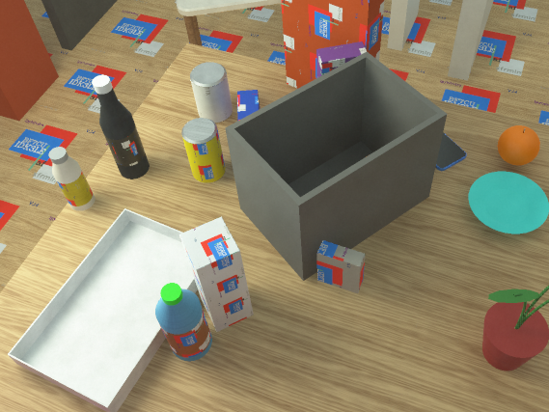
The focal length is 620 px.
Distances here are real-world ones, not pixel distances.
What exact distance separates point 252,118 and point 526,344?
0.55 metres

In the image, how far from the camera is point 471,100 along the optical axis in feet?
7.64

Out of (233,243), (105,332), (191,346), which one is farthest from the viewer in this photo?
(105,332)

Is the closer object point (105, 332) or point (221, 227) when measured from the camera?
point (221, 227)

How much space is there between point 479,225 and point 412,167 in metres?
0.19

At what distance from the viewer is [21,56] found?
7.663ft

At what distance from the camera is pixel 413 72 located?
244.3cm

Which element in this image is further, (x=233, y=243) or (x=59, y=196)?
(x=59, y=196)

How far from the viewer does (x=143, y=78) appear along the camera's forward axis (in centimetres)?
252.5

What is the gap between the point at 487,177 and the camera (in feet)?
3.81

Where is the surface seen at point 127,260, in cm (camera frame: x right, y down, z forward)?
(-26.4, 9.9, 112.1)

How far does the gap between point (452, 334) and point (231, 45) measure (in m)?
1.91

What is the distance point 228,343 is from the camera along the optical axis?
101.4cm

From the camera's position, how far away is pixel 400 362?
0.97 meters

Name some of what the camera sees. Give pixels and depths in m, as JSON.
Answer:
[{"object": "tray", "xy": [107, 314], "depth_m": 1.059}, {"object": "bottle", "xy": [183, 322], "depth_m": 0.905}, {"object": "plate", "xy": [508, 202], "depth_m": 1.139}]

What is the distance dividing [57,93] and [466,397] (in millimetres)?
2093

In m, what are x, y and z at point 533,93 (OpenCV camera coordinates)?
(0.994, -0.434, 2.332)

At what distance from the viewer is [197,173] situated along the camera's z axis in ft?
3.93
